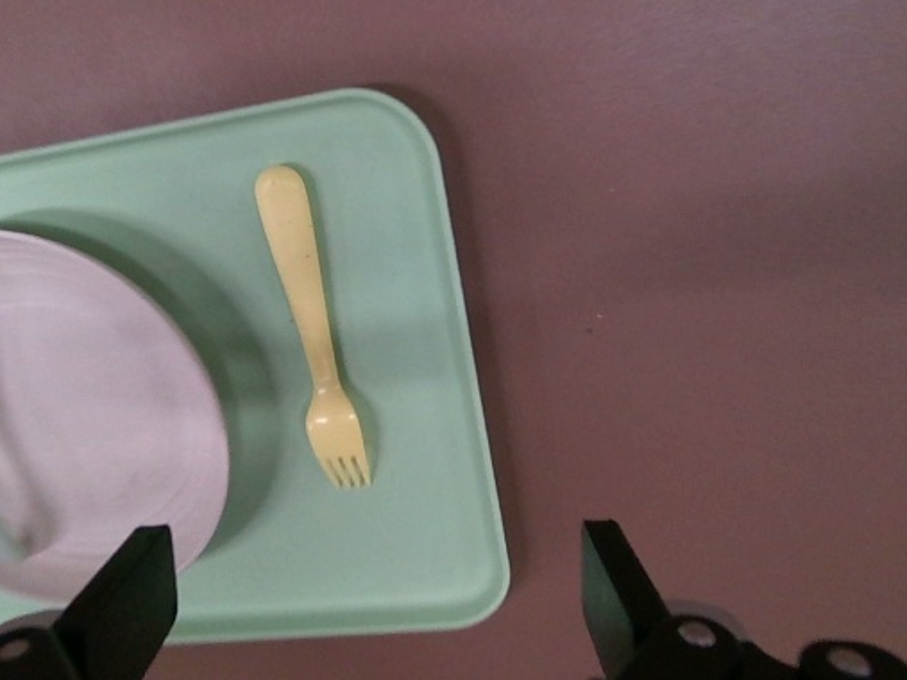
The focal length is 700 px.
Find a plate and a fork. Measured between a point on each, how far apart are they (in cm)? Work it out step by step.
Plate: at (95, 412), depth ≈ 34.6 cm
Fork: at (283, 201), depth ≈ 29.8 cm
Difference in the image plane ≈ 14.5 cm
Depth difference = 34.6 - 29.8 = 4.8 cm
Distance = √(difference in the image plane² + depth difference²) = √(14.5² + 4.8²) = 15.3 cm
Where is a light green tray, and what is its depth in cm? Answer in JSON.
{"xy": [398, 555], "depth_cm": 35.3}
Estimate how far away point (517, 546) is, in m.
0.35
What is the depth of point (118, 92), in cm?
29.8
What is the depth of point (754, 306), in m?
0.29
